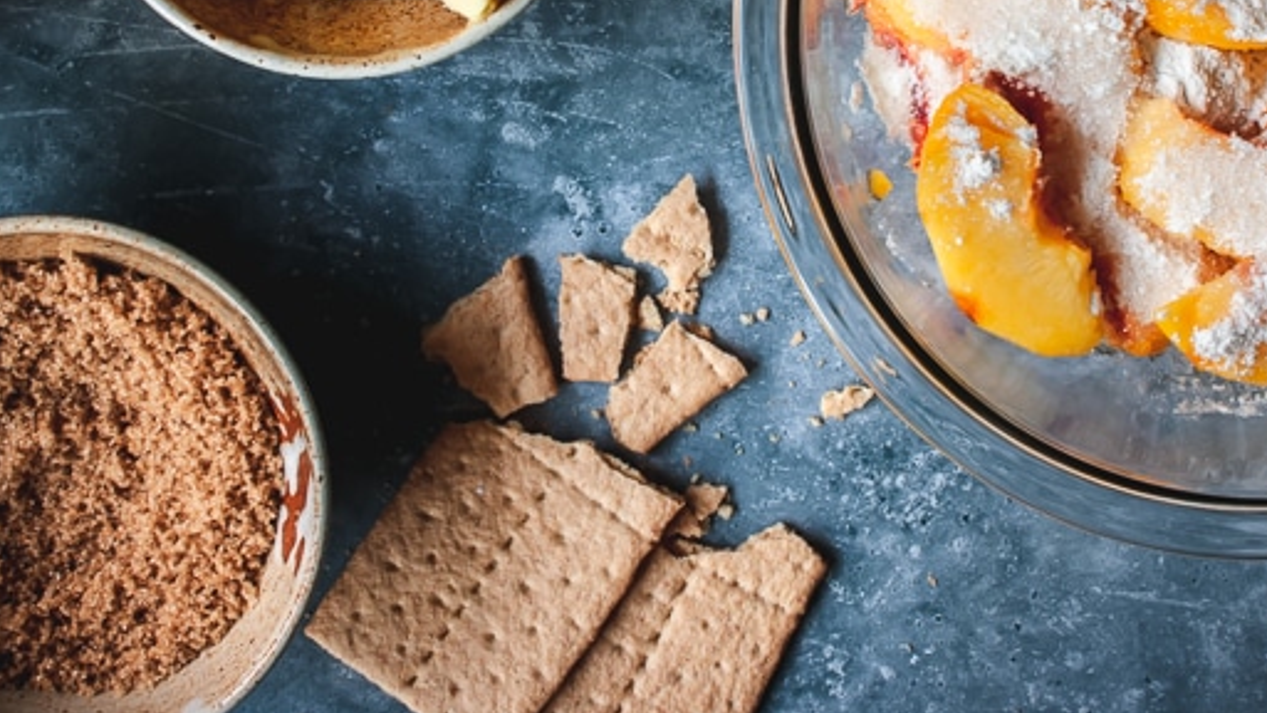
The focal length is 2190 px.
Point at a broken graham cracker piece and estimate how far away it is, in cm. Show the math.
Location: (491, 580)
Endpoints: (377, 684), (614, 461)
Apparent size = sqrt((614 - 377)^2 + (684 - 461)^2) = 325 px
Real size ≈ 8.8 cm
Depth = focal length * real size / apparent size = 2190 * 8.8 / 325 = 59.3 cm
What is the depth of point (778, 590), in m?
0.591
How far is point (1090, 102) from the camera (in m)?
0.492
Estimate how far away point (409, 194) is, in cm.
59.3
